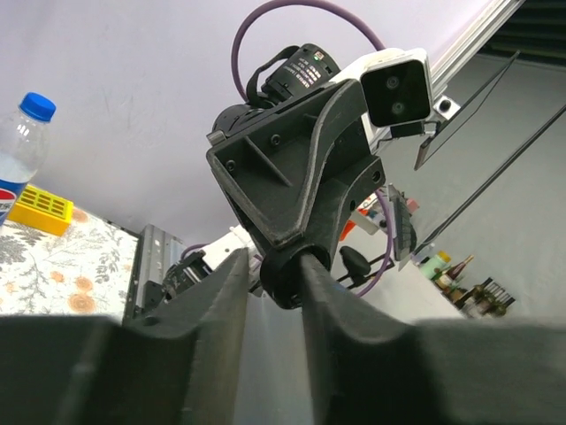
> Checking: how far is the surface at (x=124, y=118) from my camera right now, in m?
In camera coordinates, the surface at (x=124, y=118) has a depth of 0.66m.
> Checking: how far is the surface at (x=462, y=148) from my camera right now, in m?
In camera coordinates, the surface at (x=462, y=148) has a depth of 3.64m.
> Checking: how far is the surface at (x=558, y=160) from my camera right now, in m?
In camera coordinates, the surface at (x=558, y=160) has a depth of 3.09m.
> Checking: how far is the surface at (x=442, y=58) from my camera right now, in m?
In camera coordinates, the surface at (x=442, y=58) has a depth of 0.74m.
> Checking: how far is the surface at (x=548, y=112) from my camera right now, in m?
In camera coordinates, the surface at (x=548, y=112) has a depth of 3.32m.
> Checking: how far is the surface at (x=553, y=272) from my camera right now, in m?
In camera coordinates, the surface at (x=553, y=272) has a depth of 2.78m.
